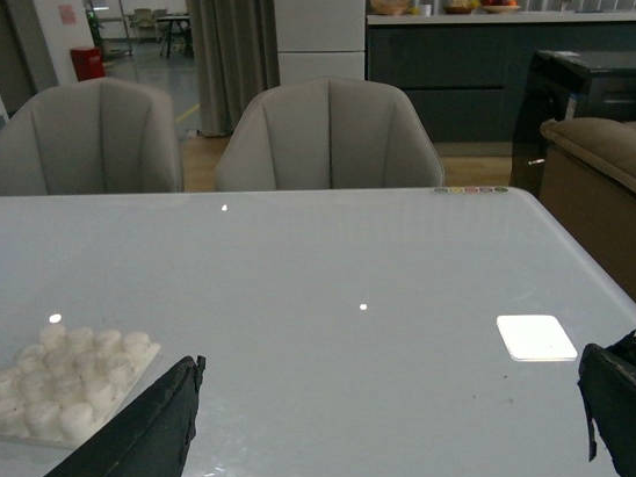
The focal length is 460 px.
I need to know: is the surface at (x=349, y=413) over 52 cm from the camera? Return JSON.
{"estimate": false}
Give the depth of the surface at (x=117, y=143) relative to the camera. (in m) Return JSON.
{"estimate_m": 1.000}
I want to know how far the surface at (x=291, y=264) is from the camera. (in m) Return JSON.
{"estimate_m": 0.653}
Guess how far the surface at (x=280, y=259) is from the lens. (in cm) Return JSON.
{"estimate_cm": 66.4}
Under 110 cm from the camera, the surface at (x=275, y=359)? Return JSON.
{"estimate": true}
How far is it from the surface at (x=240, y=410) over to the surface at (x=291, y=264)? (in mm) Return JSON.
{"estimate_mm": 263}
